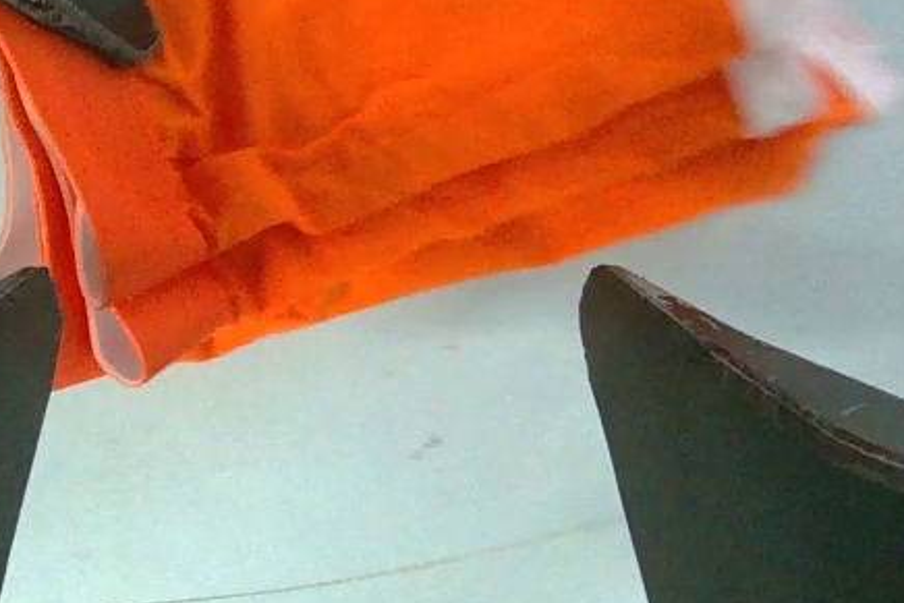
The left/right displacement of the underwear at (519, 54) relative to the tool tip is 4.7 centimetres to the right.
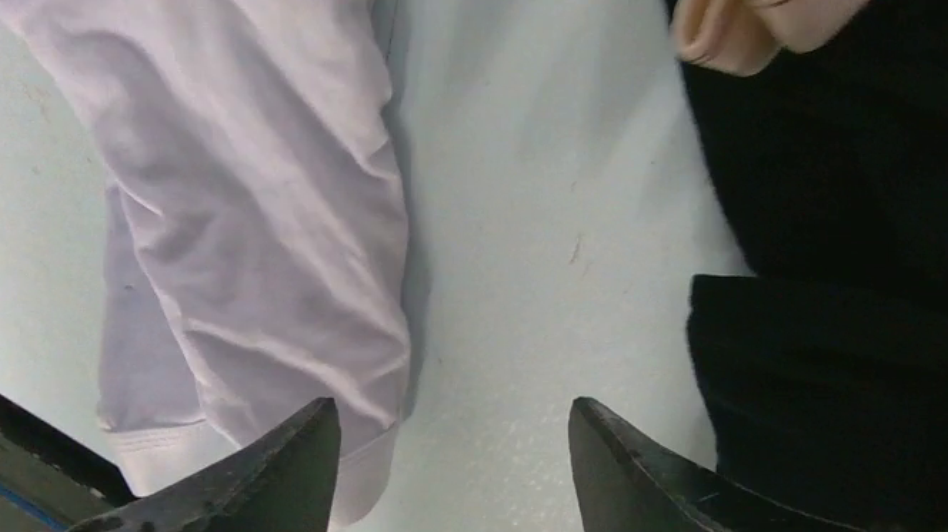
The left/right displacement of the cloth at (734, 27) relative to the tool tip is 4.8 centimetres to the right.
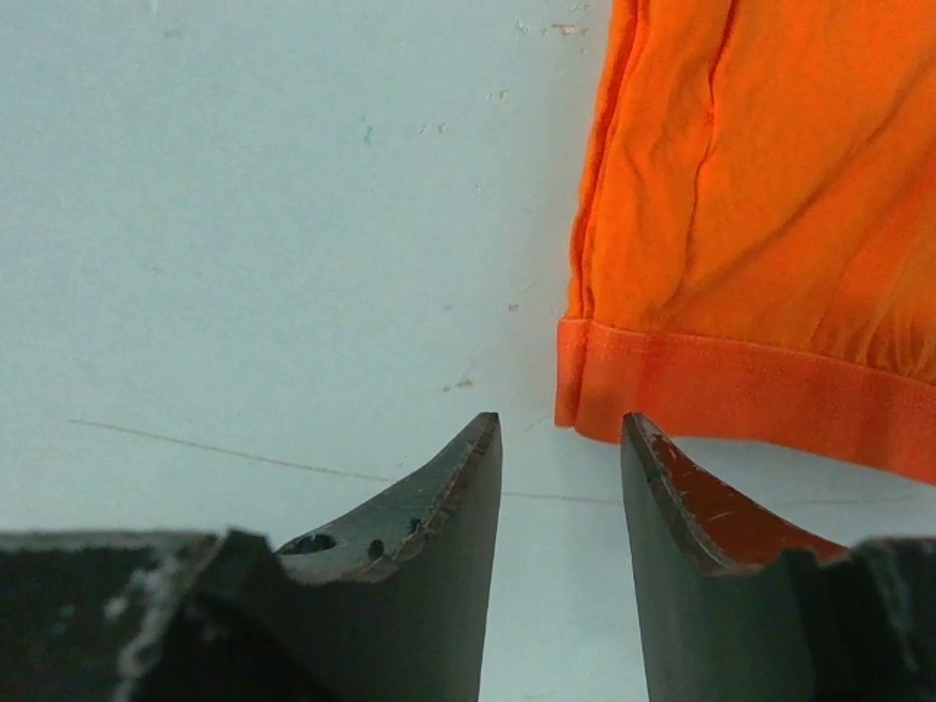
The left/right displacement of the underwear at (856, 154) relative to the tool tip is 8.4 centimetres to the right.
